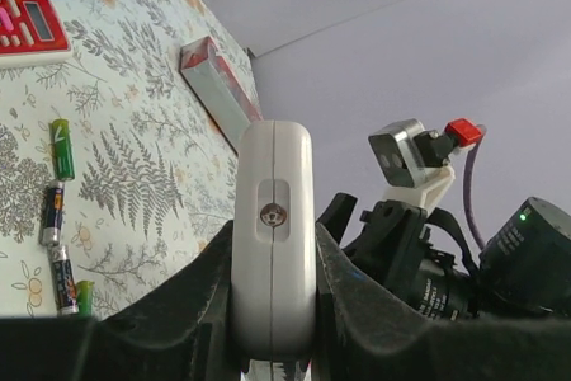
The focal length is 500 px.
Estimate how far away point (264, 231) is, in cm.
10.4
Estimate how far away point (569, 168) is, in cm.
77.3
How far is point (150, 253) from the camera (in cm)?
41.2
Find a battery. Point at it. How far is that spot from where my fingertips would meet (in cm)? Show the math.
Where the fingertips would meet: pixel (276, 233), depth ≈ 14.9 cm
Battery: pixel (60, 131), depth ≈ 33.8 cm
Ahead = object depth - fingertip depth = 33.8 - 14.9 = 18.9 cm
Right of the fingertips ≈ -14.9 cm
Down from the fingertips ≈ -4.7 cm
Distance = sqrt(ahead^2 + right^2 + down^2) = sqrt(18.9^2 + (-14.9)^2 + (-4.7)^2) = 24.5 cm
